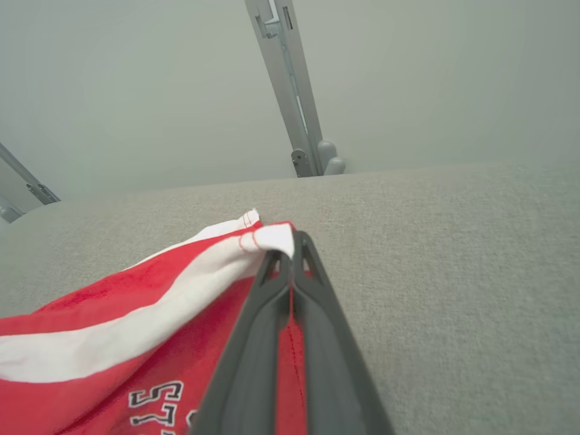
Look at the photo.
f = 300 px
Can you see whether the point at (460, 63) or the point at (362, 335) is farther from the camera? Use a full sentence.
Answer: In this photo, of the point at (460, 63) and the point at (362, 335), the more distant one is the point at (460, 63).
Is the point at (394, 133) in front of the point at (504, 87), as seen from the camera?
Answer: nope
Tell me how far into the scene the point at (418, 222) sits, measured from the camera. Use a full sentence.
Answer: The camera's distance to the point at (418, 222) comes out to 10.5in.
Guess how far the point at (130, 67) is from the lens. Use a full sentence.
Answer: From the lens, the point at (130, 67) is about 22.5in away.
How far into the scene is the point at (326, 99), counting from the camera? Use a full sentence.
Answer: Relative to the camera, the point at (326, 99) sits at a depth of 21.9in.
